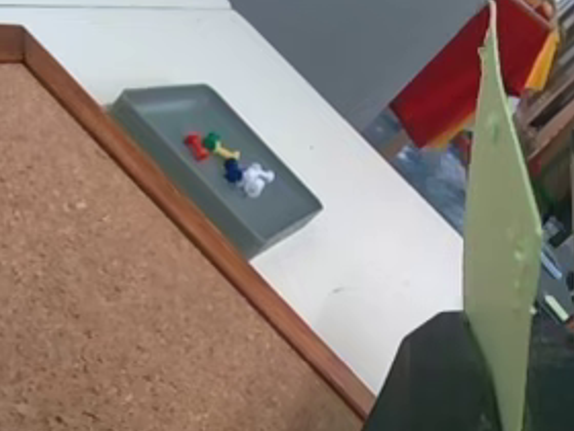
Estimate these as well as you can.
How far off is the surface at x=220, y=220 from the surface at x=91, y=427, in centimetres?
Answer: about 16.1 cm
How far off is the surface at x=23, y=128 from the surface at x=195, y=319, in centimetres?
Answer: about 8.6 cm
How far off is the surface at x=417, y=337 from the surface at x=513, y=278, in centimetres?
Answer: about 1.4 cm
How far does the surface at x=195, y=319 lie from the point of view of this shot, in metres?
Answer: about 0.272 m
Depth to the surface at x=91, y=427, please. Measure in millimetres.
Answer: about 203 mm
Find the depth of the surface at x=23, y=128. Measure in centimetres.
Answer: about 28.5 cm
